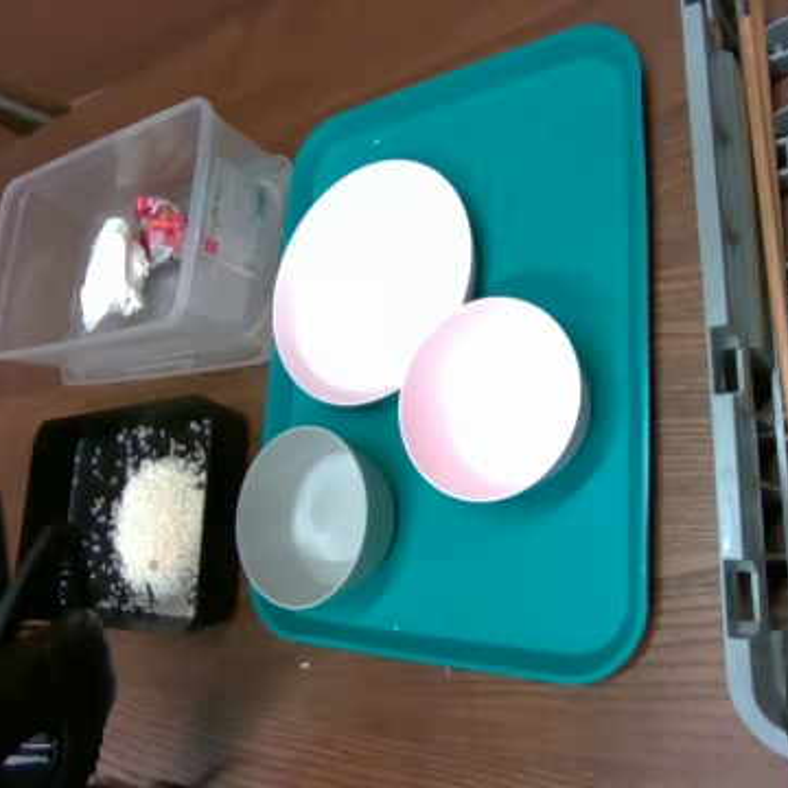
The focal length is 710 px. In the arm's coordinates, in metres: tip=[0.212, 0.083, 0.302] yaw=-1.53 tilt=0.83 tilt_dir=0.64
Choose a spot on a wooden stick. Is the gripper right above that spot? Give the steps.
Wooden stick: at (762, 152)
Going straight down, the gripper lands at: (740, 591)
Error right in the image ≈ 0.017 m
Error up in the image ≈ 0.222 m
Image right, in the arm's axes = (cos(yaw), sin(yaw)) = (cos(-1.53), sin(-1.53)) = (0.041, -0.999)
Image up, in the arm's axes = (-sin(yaw), cos(yaw)) = (0.999, 0.041)
Move = error right × image right + error up × image up = 0.017 × (0.041, -0.999) + 0.222 × (0.999, 0.041) = (0.222, -0.008) m
Goal = tip + move = (0.212, 0.083) + (0.222, -0.008) = (0.434, 0.075) m
Distance to move = √(0.222² + (-0.008)²) = 0.222 m
Lined up (within 0.02 m)? 0.222 ≥ 0.02, so no
